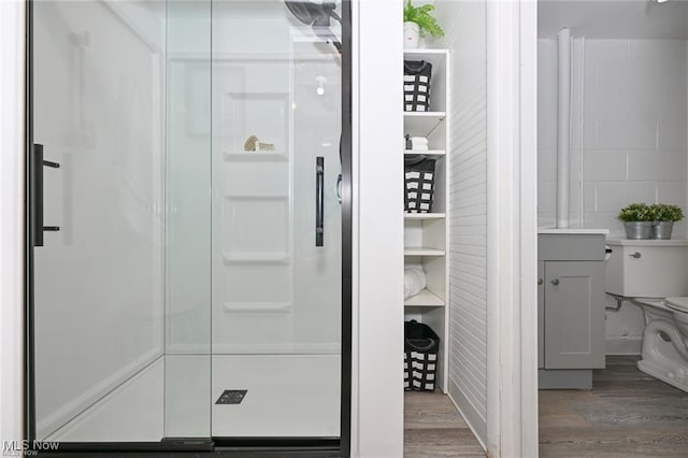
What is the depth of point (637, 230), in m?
2.45
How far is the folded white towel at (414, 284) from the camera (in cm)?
221.9
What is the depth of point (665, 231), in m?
2.41
